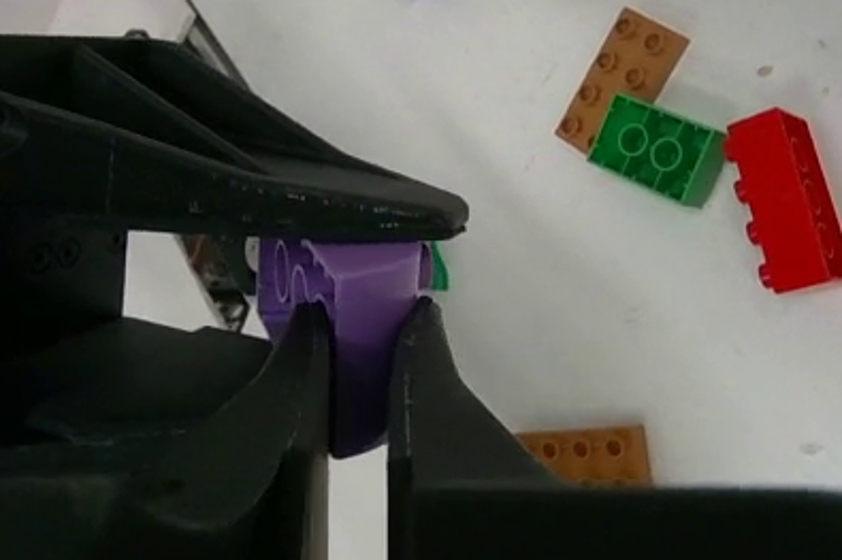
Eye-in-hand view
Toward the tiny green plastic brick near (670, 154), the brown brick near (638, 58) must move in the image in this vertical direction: down.
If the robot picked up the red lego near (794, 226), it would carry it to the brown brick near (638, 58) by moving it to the left in the frame.
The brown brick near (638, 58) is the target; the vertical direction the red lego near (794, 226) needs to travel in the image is up.
